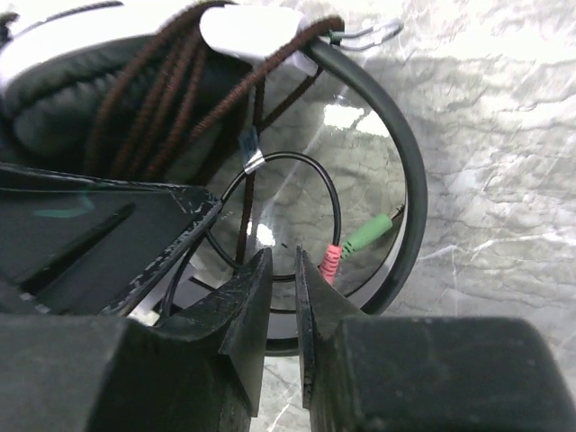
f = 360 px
the spot at pixel column 229, row 137 observed depth ... 18.5 centimeters
the spot at pixel column 336, row 93 depth from viewpoint ... 17.3 centimeters
the spot at pixel column 356, row 339 or the green plug at column 369, row 234 in front ... The spot at pixel column 356, row 339
the pink plug at column 328, row 261 distance to camera ... 15.8 centimeters
the spot at pixel column 442, row 14 z-depth ... 15.0 centimeters
